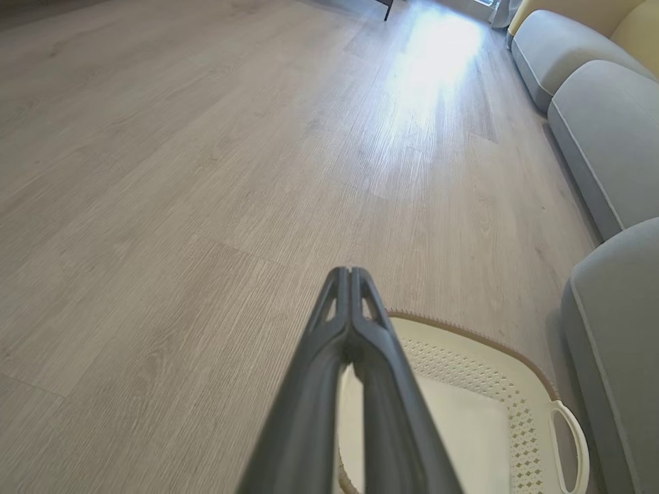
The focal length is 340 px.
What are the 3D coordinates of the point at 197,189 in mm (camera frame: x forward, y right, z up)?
(729, -278, 123)

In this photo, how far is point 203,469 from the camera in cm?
42.7

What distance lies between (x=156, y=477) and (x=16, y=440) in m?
0.167

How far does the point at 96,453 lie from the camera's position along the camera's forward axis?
415 millimetres

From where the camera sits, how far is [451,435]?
1.524ft

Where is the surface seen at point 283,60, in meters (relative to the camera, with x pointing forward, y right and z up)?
(1.265, -0.174, 0.708)

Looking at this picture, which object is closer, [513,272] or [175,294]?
[175,294]

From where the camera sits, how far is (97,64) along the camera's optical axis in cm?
95.4

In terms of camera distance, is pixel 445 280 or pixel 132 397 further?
pixel 445 280

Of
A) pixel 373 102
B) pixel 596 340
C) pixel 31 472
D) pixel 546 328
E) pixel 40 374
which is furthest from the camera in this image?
pixel 373 102

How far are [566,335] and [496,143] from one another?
89.1 centimetres

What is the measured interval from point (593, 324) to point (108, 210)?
35.36 inches

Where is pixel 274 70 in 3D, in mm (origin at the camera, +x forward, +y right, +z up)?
(1191, -195, 630)

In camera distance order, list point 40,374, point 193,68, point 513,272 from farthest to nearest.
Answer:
point 193,68, point 513,272, point 40,374

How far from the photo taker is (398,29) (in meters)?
2.024

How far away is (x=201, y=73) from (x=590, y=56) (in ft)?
5.688

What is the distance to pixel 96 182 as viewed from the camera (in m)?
0.679

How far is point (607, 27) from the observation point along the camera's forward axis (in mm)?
2165

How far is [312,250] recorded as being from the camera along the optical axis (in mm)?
692

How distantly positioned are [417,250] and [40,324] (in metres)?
0.673

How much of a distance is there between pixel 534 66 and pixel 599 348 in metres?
1.905

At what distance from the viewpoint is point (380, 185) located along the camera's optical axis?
895 mm

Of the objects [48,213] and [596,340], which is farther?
[48,213]
